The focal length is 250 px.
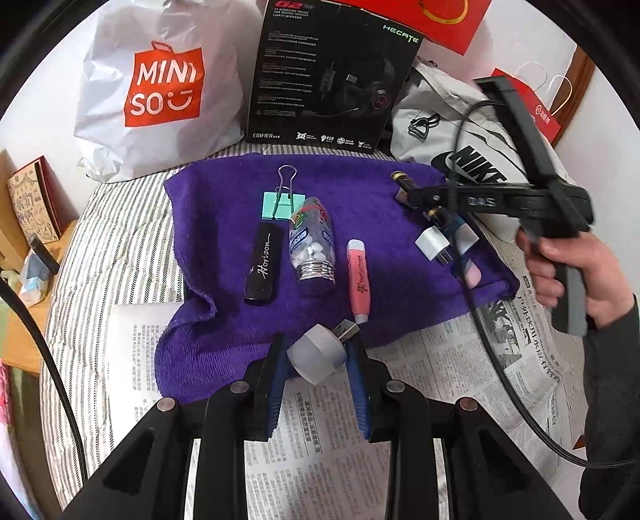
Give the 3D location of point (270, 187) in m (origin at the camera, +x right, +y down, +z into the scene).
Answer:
(-0.051, -0.100, 0.257)

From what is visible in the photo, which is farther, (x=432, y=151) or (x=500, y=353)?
(x=432, y=151)

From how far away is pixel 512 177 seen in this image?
0.875ft

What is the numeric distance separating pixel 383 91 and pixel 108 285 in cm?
41.3

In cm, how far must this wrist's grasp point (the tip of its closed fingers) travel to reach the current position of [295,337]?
5.3

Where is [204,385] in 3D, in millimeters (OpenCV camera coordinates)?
(-68, 66, 128)

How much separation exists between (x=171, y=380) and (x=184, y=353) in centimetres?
2.1

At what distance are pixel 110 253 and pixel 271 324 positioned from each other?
18.6 cm

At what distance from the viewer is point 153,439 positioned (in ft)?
0.165

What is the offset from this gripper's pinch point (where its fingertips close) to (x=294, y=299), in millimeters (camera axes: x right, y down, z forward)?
(-17, -17, 68)

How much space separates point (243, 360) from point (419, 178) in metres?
0.327

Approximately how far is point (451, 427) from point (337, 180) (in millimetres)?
283

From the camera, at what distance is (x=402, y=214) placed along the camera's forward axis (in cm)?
29.0

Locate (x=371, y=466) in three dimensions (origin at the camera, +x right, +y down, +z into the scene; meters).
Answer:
(0.041, 0.141, 0.140)

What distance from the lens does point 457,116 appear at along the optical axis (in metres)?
0.283

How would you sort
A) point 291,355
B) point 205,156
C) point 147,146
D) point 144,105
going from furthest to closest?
point 205,156, point 147,146, point 144,105, point 291,355

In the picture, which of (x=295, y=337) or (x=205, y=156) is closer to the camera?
(x=295, y=337)

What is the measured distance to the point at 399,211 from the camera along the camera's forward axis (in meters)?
0.292

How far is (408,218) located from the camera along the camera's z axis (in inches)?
11.34

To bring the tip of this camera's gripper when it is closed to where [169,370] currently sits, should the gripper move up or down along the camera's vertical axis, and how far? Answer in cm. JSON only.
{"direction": "down", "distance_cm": 2.2}

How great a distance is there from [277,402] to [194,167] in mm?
236

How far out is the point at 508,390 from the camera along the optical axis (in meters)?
0.190

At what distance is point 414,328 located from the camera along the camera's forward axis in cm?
20.9

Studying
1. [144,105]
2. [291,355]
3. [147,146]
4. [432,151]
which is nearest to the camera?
[291,355]

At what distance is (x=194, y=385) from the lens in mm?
125

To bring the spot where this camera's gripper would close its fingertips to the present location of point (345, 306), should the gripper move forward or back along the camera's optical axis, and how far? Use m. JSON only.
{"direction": "forward", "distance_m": 0.074}

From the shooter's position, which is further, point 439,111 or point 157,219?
point 439,111
